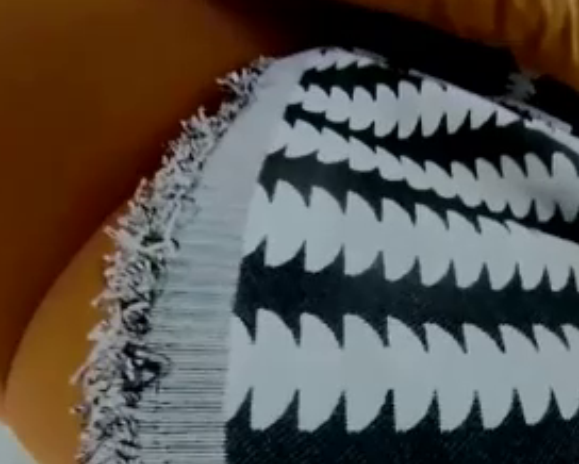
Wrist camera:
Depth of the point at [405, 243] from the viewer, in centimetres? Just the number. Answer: 14.8
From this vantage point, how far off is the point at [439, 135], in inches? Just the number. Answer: 8.1
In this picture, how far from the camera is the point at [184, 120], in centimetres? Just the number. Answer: 23.0
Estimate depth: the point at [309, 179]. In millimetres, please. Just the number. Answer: 179
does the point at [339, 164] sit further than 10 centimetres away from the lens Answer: yes
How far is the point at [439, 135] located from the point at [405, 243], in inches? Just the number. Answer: 4.0
